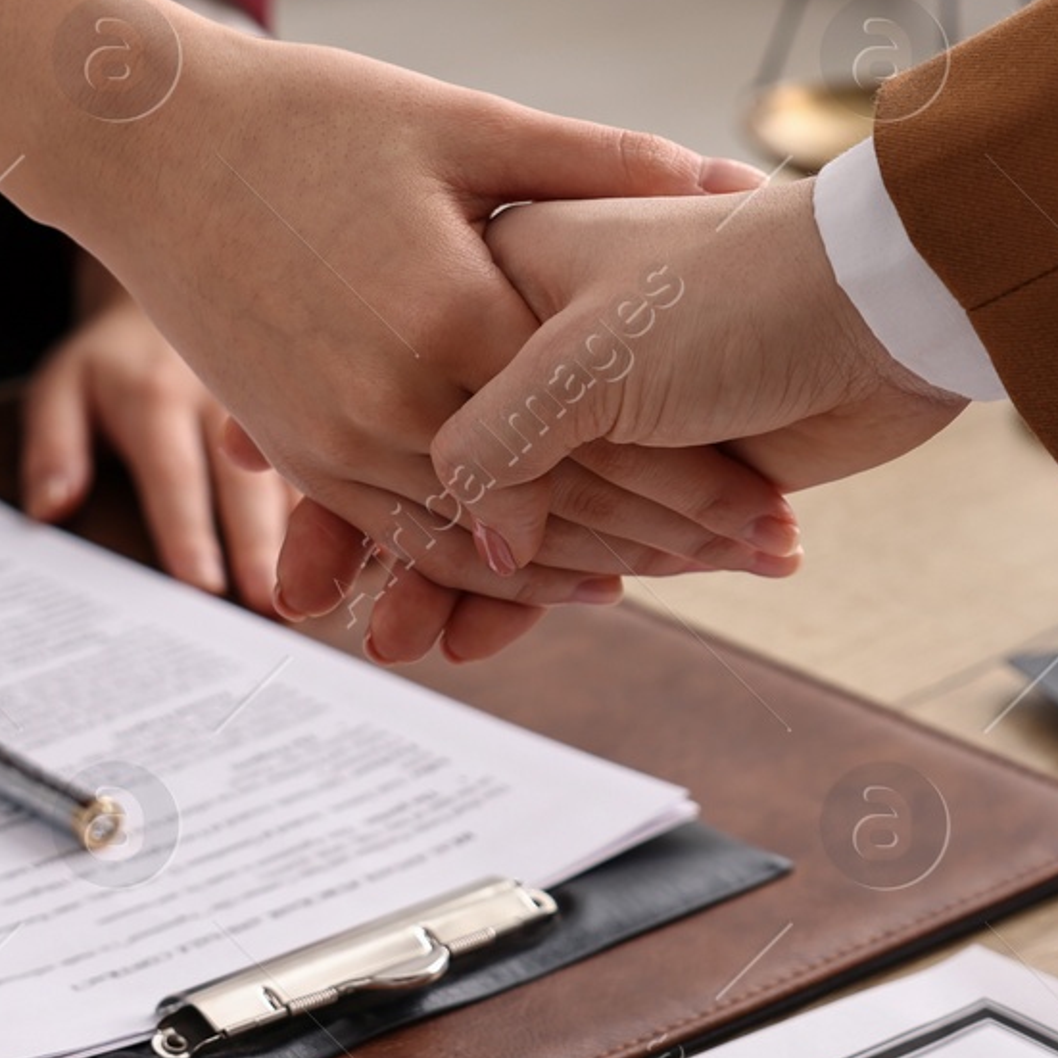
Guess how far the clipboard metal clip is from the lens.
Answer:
75.7 centimetres.
